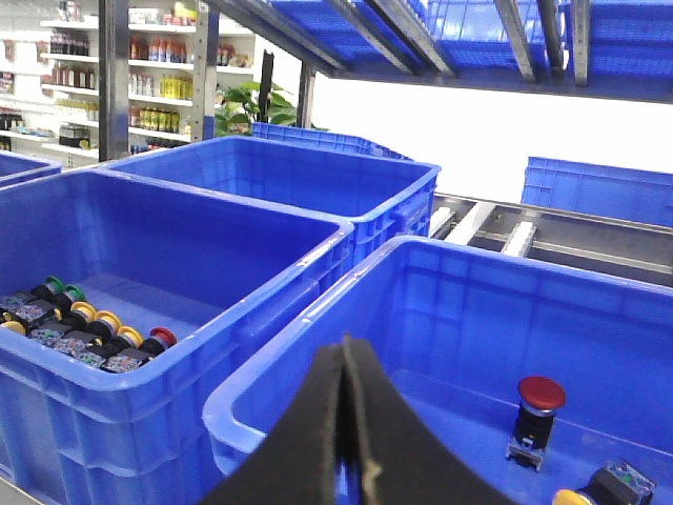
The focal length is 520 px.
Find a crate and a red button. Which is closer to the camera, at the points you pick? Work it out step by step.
Crate: at (218, 268), depth ≈ 66.7 cm
Red button: at (543, 394), depth ≈ 44.3 cm
Compare the depths: 44.3 < 66.7
Answer: red button
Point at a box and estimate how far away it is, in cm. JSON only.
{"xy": [250, 173], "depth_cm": 99.7}
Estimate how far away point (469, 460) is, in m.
0.469
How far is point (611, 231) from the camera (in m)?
1.077
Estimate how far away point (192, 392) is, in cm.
35.2
